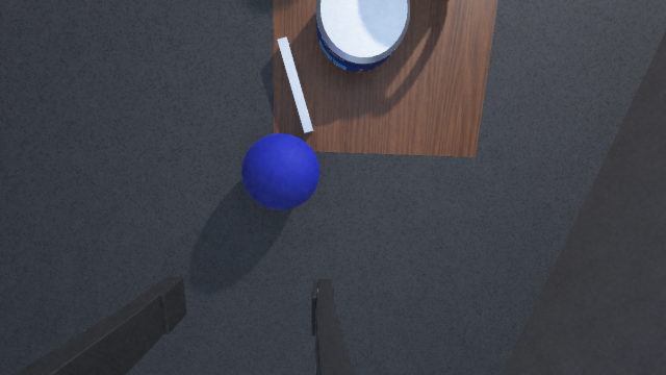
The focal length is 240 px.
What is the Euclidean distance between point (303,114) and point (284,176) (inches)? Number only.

3.2

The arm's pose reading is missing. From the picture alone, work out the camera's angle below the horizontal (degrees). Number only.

79

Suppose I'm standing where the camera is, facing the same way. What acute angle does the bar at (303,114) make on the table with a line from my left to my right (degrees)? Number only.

75

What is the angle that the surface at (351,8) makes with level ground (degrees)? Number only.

0

